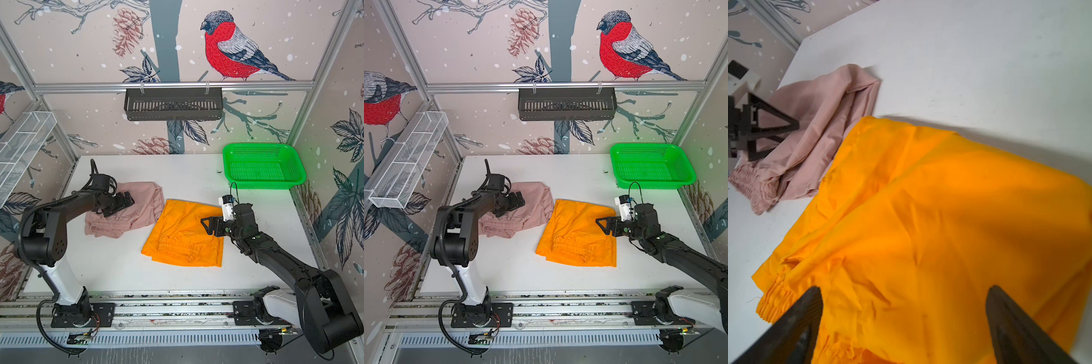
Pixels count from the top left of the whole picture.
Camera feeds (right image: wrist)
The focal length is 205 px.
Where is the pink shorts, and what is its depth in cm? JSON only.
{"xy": [819, 126], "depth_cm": 32.6}
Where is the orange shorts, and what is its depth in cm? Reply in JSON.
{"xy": [945, 205], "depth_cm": 16.3}
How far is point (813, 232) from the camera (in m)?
0.227
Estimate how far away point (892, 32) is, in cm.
39.1
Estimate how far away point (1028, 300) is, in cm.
12.3
